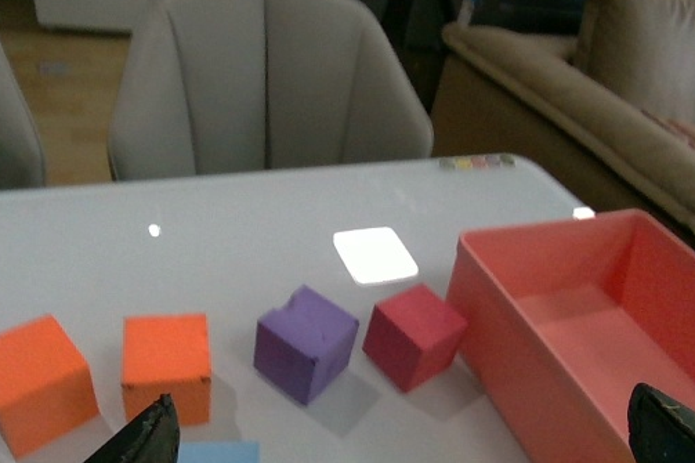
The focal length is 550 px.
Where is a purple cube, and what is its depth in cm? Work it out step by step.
Location: (306, 336)
Edge pixels: (267, 378), (339, 307)
Span in pixels = sqrt((339 - 267)^2 + (378 - 307)^2) = 101 px
Actual span: about 8.3 cm
Distance from the camera = focal length * actual span / span in pixels = 550 * 8.3 / 101 = 45.2 cm
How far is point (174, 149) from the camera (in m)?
0.781
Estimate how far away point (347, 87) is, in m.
0.868
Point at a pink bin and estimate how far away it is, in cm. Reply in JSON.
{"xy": [582, 308], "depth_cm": 59.6}
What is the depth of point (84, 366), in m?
0.366
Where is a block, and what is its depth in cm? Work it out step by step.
Location: (29, 371)
Edge pixels: (8, 329), (61, 435)
Span in pixels = sqrt((61 - 8)^2 + (435 - 329)^2) = 119 px
Actual span: about 8.3 cm
Distance from the camera = focal length * actual span / span in pixels = 550 * 8.3 / 119 = 38.4 cm
